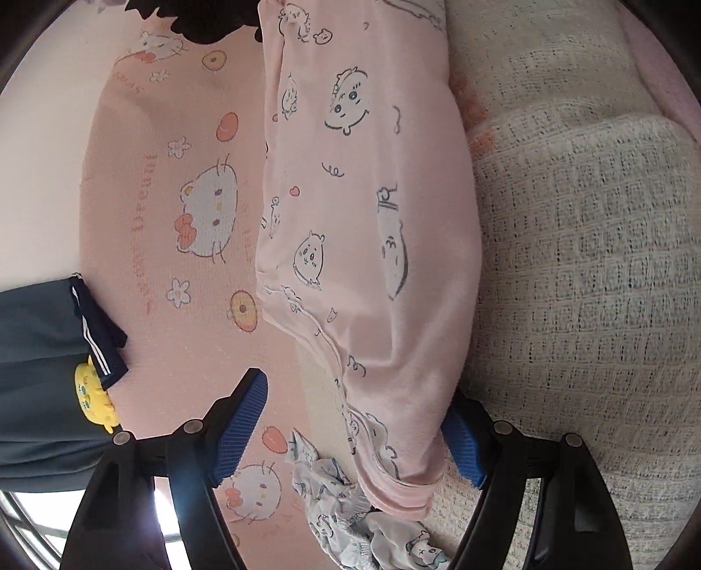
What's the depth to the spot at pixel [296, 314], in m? 0.211 m, roughly.
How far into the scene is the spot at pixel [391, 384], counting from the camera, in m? 0.092 m or so.
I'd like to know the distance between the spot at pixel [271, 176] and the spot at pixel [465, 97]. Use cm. Roughly 18.2 cm.
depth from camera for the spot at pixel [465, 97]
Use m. Looks like 0.070 m.
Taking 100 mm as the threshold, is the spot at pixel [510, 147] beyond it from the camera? No
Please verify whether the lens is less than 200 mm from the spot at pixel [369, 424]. Yes
